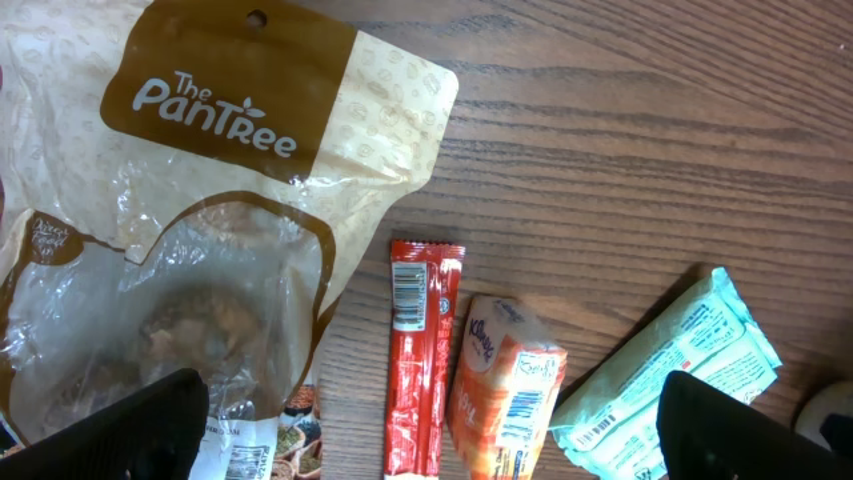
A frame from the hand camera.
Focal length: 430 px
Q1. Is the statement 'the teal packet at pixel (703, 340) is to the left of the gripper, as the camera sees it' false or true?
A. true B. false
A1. B. false

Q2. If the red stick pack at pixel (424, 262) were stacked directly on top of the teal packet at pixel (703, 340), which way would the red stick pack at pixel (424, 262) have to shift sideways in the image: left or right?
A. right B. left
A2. A. right

